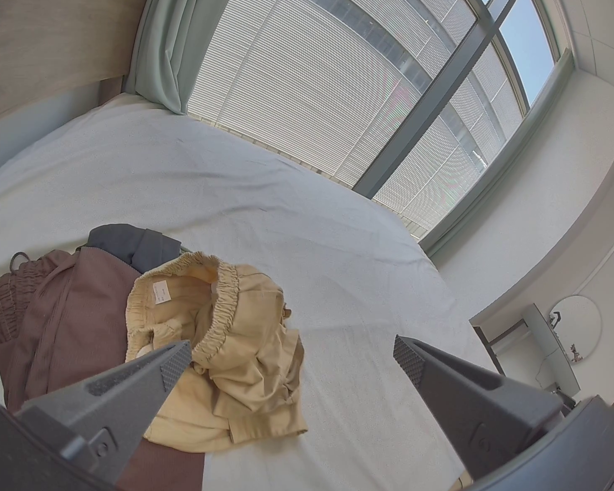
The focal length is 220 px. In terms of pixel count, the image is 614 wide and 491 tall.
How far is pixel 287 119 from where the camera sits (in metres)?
1.117

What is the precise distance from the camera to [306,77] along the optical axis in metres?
0.970

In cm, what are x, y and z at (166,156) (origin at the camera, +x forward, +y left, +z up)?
(52.9, 41.1, 26.0)

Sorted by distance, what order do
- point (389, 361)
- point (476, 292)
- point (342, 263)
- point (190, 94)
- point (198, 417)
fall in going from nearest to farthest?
point (198, 417)
point (389, 361)
point (342, 263)
point (190, 94)
point (476, 292)

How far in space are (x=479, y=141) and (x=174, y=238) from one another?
2.237 meters

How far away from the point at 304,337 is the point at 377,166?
4.570 ft

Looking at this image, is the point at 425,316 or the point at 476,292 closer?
the point at 425,316

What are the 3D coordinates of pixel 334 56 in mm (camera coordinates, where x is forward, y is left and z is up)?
(921, -167, 1010)

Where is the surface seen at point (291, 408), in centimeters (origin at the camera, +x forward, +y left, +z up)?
(26.4, 1.8, -22.9)

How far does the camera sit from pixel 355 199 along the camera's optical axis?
131.6 centimetres

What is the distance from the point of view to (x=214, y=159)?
67.9 cm

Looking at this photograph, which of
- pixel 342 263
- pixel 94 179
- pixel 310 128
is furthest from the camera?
pixel 310 128

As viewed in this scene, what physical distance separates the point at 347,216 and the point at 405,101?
3.194 feet

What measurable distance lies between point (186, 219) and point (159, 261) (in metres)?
0.167

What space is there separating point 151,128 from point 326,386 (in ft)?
2.974

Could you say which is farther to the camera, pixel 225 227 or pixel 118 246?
pixel 225 227

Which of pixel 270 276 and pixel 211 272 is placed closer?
pixel 211 272

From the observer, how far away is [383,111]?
1243 millimetres

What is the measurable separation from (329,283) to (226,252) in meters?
0.278

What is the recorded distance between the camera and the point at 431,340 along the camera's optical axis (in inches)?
26.14

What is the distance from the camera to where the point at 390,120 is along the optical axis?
4.259 feet

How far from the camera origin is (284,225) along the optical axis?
2.098 feet

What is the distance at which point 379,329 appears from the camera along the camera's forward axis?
554 millimetres
